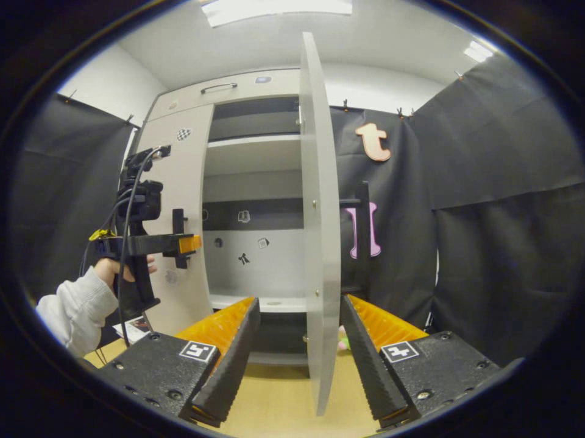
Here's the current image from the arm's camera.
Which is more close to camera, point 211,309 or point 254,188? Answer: Point 211,309.
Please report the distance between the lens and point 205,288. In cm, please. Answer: About 40.1 cm.
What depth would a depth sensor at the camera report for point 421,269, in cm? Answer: About 89.2 cm.
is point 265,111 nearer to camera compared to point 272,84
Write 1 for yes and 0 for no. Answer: 0
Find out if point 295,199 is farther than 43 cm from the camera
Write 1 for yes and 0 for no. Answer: 1
